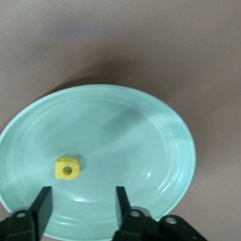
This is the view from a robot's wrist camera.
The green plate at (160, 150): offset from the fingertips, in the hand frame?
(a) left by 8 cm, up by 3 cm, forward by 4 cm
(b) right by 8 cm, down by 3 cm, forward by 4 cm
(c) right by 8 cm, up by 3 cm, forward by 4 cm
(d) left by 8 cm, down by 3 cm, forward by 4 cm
(c)
